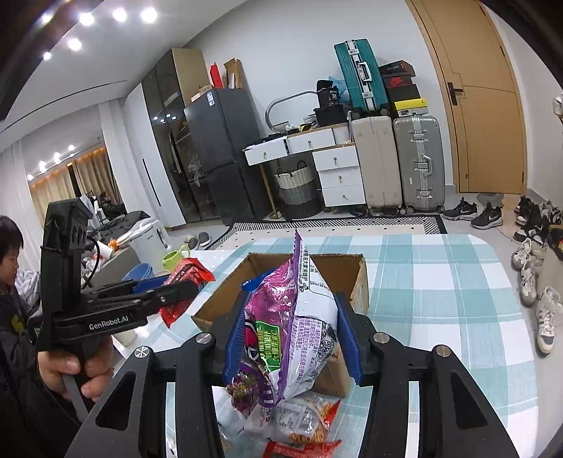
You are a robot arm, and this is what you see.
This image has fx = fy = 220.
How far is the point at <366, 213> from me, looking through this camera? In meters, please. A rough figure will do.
about 1.7 m
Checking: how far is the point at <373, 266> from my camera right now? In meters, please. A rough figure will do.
about 0.4 m
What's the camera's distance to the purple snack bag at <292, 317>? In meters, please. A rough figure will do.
about 0.1 m
